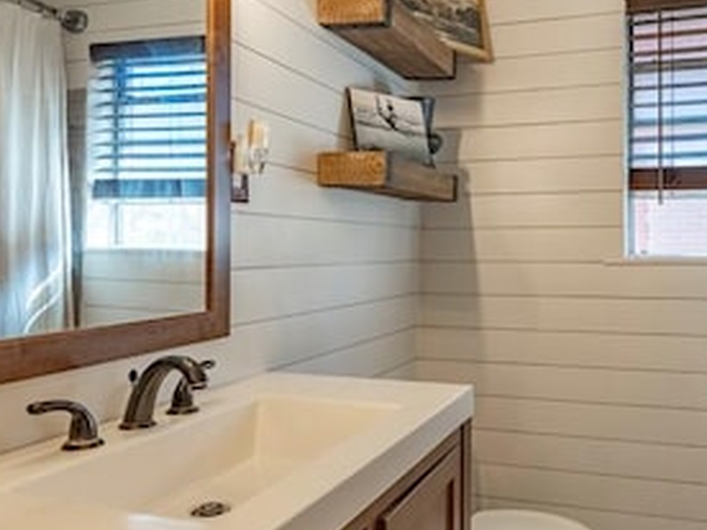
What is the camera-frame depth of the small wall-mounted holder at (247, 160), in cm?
154.1
